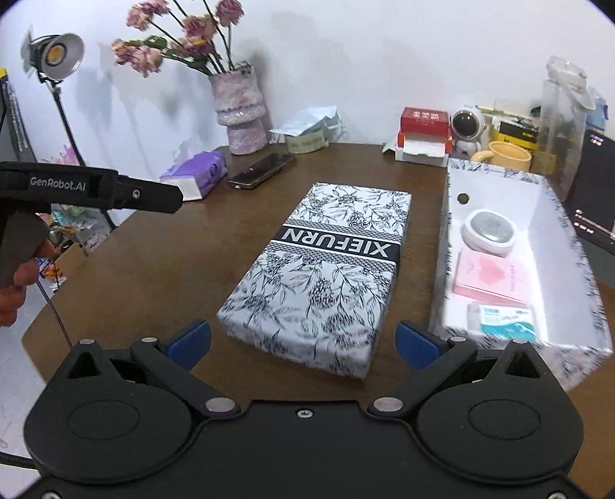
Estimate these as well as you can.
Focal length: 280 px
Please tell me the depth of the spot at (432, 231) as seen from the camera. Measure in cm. 39.3 cm
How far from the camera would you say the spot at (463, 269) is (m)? 0.304 m
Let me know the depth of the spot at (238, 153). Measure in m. 0.734 m
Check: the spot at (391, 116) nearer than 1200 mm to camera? yes
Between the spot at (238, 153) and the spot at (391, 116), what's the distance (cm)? 41.4 cm
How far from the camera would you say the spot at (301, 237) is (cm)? 36.2 cm
